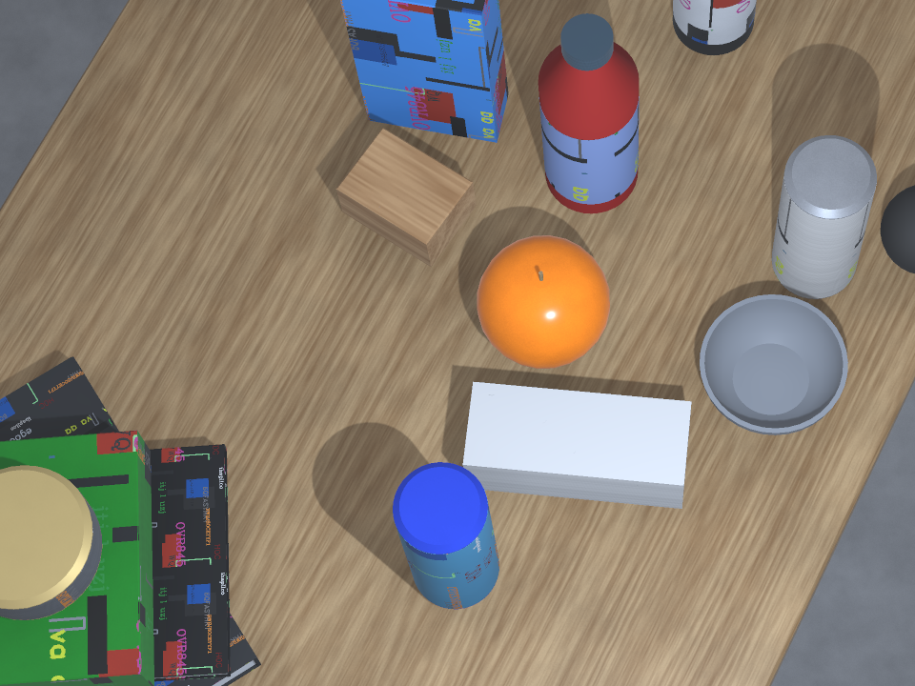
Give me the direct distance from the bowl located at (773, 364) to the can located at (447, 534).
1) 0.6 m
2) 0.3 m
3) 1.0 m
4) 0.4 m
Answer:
2) 0.3 m
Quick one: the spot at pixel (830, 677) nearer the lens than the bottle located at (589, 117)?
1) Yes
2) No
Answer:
2) No
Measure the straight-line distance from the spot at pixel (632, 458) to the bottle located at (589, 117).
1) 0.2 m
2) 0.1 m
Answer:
1) 0.2 m
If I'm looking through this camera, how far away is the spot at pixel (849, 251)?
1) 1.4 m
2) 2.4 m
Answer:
1) 1.4 m
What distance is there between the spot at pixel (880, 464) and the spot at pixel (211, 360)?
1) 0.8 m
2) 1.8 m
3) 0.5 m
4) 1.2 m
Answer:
1) 0.8 m
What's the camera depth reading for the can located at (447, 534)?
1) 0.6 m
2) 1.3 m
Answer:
2) 1.3 m
